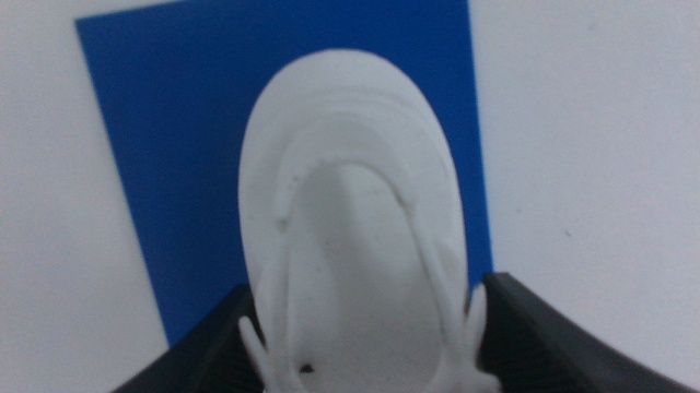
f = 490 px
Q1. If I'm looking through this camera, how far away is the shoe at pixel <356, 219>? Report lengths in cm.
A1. Roughly 12.1 cm from the viewpoint.

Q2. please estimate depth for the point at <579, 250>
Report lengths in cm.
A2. About 17.3 cm.

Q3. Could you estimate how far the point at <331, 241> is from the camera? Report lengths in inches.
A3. Around 4.7 in.

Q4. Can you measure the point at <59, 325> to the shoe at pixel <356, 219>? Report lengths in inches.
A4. Around 5.1 in.

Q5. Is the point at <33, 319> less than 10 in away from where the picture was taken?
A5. yes

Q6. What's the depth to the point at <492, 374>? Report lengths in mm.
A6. Somewhere near 109 mm.

